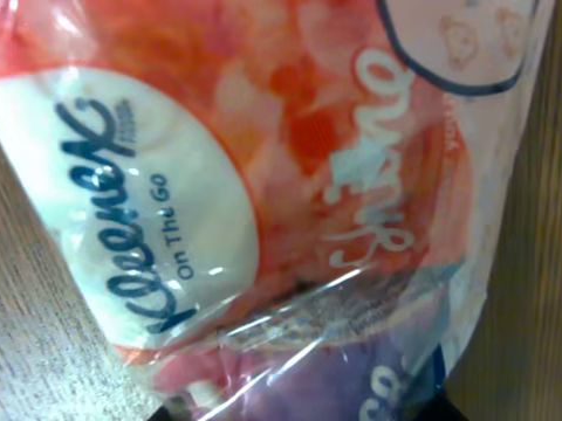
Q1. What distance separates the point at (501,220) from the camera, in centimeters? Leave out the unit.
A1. 12.0

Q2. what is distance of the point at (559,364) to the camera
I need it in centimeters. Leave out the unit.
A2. 14.1

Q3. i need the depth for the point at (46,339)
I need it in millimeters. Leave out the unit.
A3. 123

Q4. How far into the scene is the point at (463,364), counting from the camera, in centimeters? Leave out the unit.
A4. 13.8

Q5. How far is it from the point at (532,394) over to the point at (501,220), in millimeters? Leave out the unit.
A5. 82

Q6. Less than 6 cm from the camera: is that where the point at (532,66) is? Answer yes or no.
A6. no

